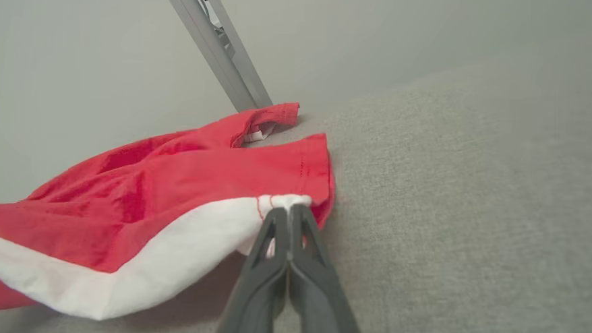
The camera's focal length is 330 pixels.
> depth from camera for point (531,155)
0.179 metres
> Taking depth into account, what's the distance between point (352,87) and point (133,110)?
0.437 metres
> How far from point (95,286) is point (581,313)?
0.209 metres
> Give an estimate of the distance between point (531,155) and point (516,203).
0.038 metres
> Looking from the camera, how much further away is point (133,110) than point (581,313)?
0.561 metres
